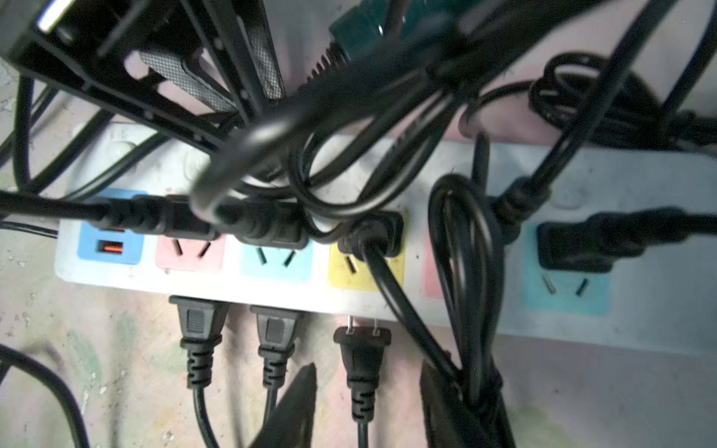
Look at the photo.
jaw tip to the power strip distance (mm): 123
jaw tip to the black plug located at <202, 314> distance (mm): 85
